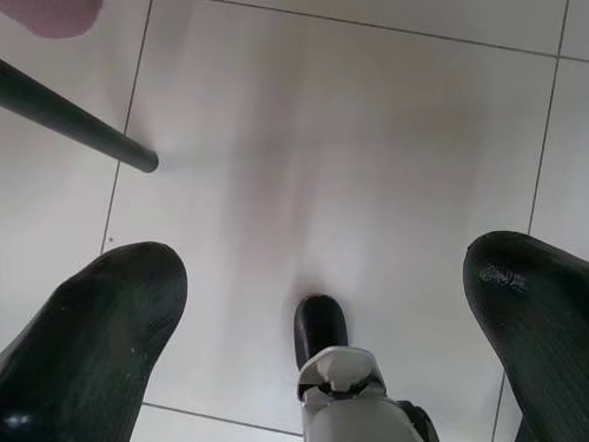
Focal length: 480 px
Tell me the distance between point [239, 199] and point [296, 192]. In mm, please. No need to be exact.
Answer: 82 millimetres
Looking at this photo, is point [296, 192] or point [395, 414] farther from where the picture was taken?
Answer: point [296, 192]
What depth would a depth sensor at the camera report for point [253, 250] in mm? No need to be exact.
Answer: 684 millimetres
Which is nearer to the camera, would you say: point [341, 251] or point [66, 308]?
Answer: point [66, 308]
